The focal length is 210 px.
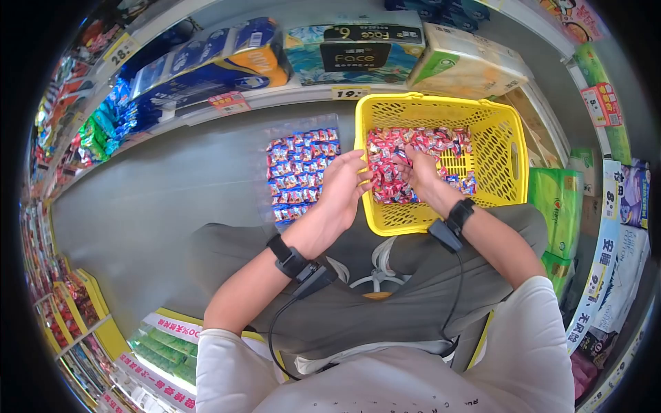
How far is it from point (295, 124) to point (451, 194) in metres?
0.468

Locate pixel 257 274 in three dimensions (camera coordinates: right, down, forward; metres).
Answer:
(-0.114, 0.081, 0.261)

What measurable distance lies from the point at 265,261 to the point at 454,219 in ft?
1.024

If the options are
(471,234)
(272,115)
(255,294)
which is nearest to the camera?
(255,294)

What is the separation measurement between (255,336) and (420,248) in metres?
0.412

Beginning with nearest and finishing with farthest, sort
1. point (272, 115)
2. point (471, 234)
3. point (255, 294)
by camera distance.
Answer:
point (255, 294)
point (471, 234)
point (272, 115)

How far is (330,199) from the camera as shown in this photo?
283 millimetres

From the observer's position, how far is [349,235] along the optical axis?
0.690 m

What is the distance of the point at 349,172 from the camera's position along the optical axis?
29.9 centimetres

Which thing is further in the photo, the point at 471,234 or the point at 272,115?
the point at 272,115

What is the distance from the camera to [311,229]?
27.4 cm

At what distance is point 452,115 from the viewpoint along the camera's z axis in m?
0.500

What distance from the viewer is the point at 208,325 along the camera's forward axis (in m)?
0.231

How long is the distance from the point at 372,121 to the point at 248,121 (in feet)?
1.323

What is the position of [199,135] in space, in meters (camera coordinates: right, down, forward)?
(-0.542, -0.302, 0.627)

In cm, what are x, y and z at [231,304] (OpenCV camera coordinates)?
(-15.4, 12.4, 24.5)

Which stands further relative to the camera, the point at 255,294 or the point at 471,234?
the point at 471,234

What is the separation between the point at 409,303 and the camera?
0.366m

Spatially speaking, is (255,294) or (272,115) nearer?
(255,294)

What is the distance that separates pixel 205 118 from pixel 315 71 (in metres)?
0.413

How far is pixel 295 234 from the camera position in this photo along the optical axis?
27.2 centimetres

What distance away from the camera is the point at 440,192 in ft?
1.153

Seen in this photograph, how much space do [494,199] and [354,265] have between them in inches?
20.02
